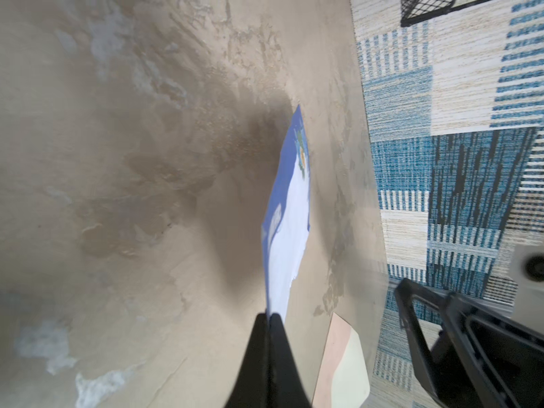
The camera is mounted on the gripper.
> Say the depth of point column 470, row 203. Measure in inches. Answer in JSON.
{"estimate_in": 20.5}
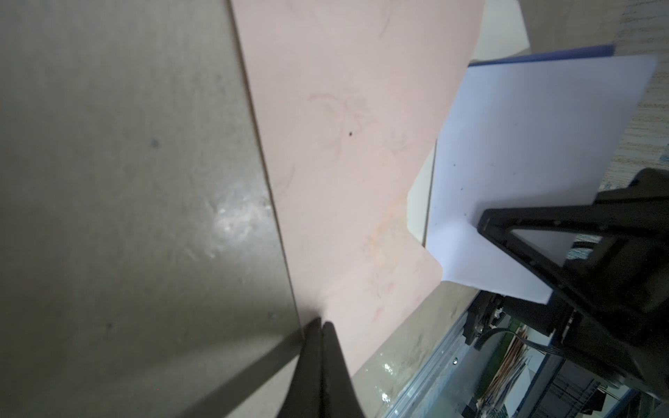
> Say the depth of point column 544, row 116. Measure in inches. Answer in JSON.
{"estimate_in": 4.2}
